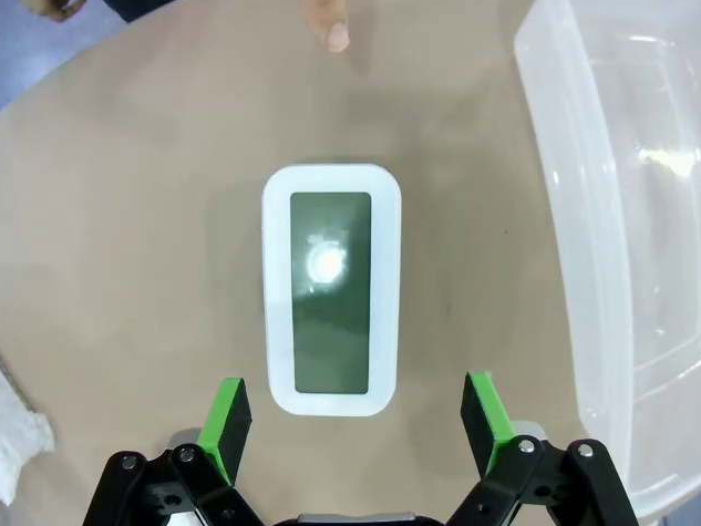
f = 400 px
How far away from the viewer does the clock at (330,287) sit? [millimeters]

~205 millimeters

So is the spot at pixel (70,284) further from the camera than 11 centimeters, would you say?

Yes

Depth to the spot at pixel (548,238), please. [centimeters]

~24.4 centimeters

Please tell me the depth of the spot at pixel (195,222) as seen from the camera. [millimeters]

~246 millimeters

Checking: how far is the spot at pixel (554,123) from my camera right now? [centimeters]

~23.1 centimeters

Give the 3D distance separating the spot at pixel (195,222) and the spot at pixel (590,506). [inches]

~9.8 inches

